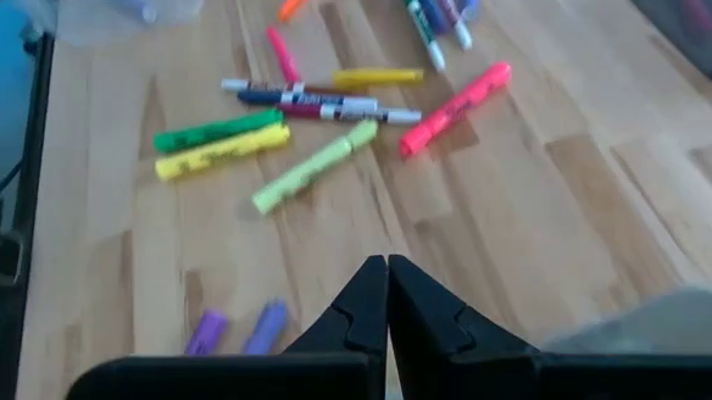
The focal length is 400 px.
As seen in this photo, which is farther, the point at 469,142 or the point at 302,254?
the point at 469,142

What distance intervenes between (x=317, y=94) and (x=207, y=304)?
0.21 meters

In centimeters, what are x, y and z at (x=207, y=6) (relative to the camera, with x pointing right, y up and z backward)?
(-17.5, 22.9, -46.4)

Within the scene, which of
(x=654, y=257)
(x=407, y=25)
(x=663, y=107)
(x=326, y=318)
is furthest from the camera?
(x=407, y=25)

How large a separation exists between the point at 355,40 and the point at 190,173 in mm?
209

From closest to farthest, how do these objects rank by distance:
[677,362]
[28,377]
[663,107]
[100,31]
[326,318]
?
1. [677,362]
2. [326,318]
3. [28,377]
4. [663,107]
5. [100,31]

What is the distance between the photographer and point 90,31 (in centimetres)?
46.4

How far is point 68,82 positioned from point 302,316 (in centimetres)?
39.3

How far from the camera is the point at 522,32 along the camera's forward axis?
375mm

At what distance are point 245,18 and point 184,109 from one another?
0.13 meters

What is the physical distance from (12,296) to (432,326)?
1.300ft

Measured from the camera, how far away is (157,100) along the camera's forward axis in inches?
15.99

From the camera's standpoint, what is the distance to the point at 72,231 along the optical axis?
0.35m

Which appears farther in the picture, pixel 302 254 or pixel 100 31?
pixel 100 31

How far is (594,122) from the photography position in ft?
1.06

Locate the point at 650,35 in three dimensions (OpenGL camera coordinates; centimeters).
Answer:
(26.3, 14.6, -35.2)

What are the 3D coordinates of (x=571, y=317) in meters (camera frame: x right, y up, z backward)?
(0.143, -0.078, -0.260)

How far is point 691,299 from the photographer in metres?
0.20

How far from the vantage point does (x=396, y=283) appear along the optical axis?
85 mm

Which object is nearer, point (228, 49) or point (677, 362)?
point (677, 362)

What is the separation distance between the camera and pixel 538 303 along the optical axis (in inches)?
10.53

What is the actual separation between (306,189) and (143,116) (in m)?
0.20

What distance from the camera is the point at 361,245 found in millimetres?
304
